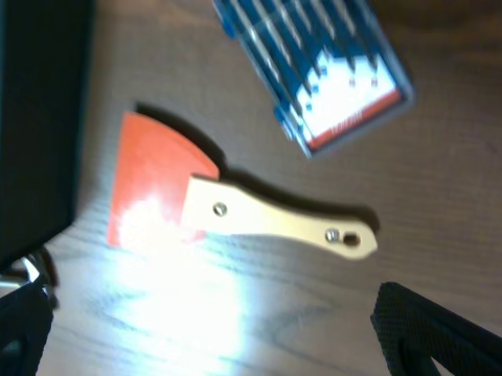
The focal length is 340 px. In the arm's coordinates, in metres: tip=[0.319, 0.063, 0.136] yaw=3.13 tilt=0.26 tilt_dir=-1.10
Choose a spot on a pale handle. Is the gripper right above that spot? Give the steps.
Pale handle: at (223, 210)
Going straight down, the gripper lands at: (235, 200)
Error right in the picture ≈ -0.009 m
Error up in the picture ≈ -0.008 m
Picture right, in the arm's axes = (cos(yaw), sin(yaw)) = (cos(3.13), sin(3.13)) = (-1.000, 0.012)
Picture up, in the arm's axes = (-sin(yaw), cos(yaw)) = (-0.012, -1.000)
Move = error right × picture right + error up × picture up = -0.009 × (-1.000, 0.012) + (-0.008) × (-0.012, -1.000) = (0.009, 0.008) m
Target = tip + move = (0.319, 0.063) + (0.009, 0.008) = (0.328, 0.071) m
Length of the move = √(0.009² + 0.008²) = 0.012 m
Lined up (within 0.02 m)? 0.012 < 0.02, so yes
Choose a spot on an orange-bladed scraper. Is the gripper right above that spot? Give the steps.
Orange-bladed scraper: at (174, 204)
Going straight down, the gripper lands at: (235, 200)
Error right in the picture ≈ -0.043 m
Error up in the picture ≈ -0.005 m
Picture right, in the arm's axes = (cos(yaw), sin(yaw)) = (cos(3.13), sin(3.13)) = (-1.000, 0.012)
Picture up, in the arm's axes = (-sin(yaw), cos(yaw)) = (-0.012, -1.000)
Move = error right × picture right + error up × picture up = -0.043 × (-1.000, 0.012) + (-0.005) × (-0.012, -1.000) = (0.043, 0.004) m
Target = tip + move = (0.319, 0.063) + (0.043, 0.004) = (0.362, 0.067) m
Length of the move = √(0.043² + 0.004²) = 0.043 m
Lined up (within 0.02 m)? 0.043 ≥ 0.02, so no
